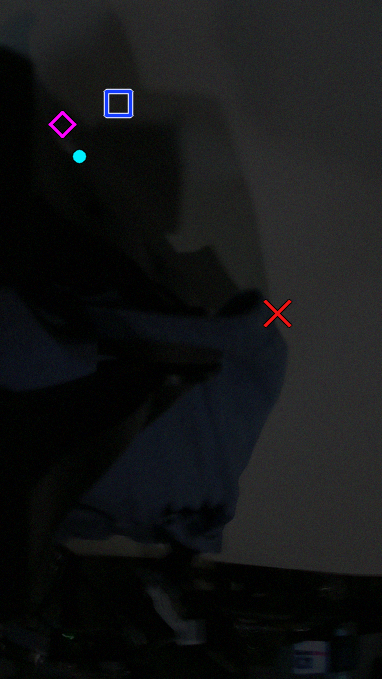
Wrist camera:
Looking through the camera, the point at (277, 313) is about 0.18 meters away.
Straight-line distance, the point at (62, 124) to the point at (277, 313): 0.14 meters.
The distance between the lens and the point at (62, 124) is 0.12 meters.
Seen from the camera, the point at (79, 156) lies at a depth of 0.13 meters.
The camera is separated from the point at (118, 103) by 0.12 meters.
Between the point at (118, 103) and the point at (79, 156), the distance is 0.03 meters.
